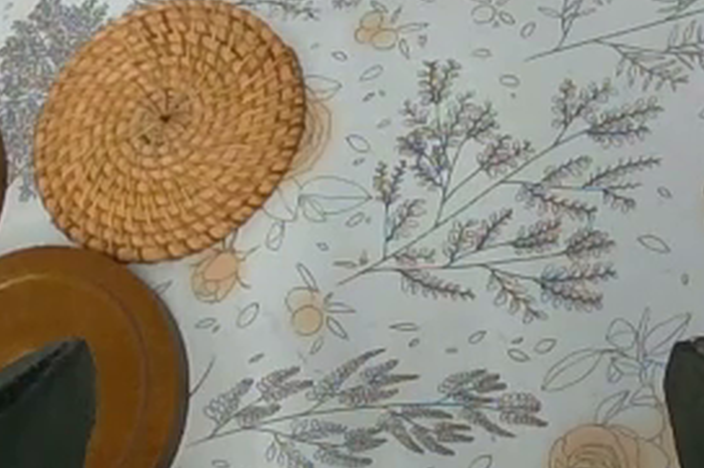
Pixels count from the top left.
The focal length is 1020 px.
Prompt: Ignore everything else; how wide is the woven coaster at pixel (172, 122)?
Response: About 0.106 meters.

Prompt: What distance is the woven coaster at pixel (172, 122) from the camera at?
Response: About 0.372 meters.

